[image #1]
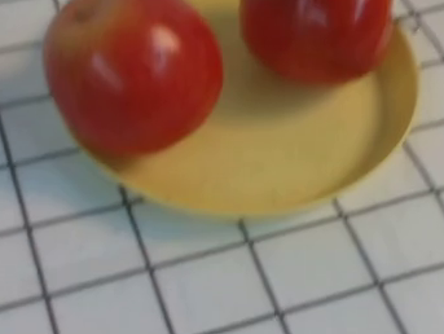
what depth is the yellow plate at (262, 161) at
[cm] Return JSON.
{"value_cm": 38.4}
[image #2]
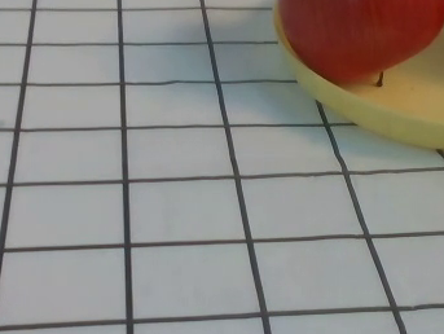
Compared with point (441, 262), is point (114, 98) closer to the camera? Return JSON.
{"value": false}
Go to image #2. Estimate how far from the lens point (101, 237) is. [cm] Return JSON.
{"value_cm": 30.4}
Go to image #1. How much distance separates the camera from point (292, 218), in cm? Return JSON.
{"value_cm": 36.7}
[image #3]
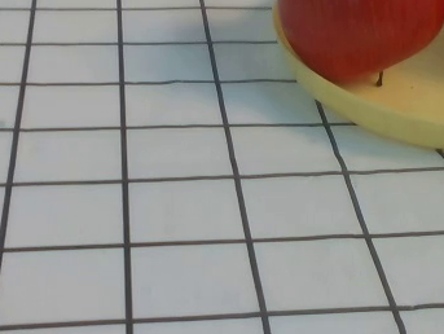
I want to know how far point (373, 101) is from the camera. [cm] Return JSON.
{"value_cm": 38.6}
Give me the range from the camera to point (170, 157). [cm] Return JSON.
{"value_cm": 34.7}
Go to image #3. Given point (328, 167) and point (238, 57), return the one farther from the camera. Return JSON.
{"value": "point (238, 57)"}
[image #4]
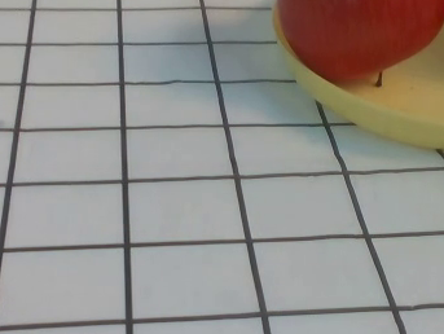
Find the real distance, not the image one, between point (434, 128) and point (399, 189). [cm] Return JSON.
{"value_cm": 3.2}
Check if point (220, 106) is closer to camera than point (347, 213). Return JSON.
{"value": false}
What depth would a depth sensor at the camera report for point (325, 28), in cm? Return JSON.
{"value_cm": 35.9}
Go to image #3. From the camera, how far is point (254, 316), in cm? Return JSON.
{"value_cm": 27.4}
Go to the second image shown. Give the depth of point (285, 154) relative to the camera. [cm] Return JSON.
{"value_cm": 35.1}
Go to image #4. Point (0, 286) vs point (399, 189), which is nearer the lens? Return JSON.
{"value": "point (0, 286)"}
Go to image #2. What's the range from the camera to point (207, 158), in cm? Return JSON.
{"value_cm": 34.7}
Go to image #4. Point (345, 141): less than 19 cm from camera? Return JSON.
{"value": false}
